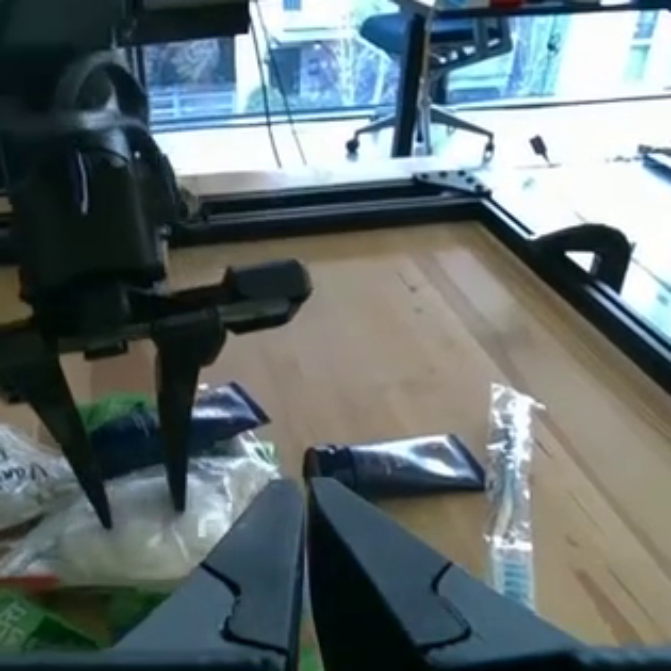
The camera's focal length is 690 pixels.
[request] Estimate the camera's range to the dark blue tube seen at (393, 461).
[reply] about 14.8 inches
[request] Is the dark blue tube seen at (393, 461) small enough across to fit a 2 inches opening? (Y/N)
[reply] Y
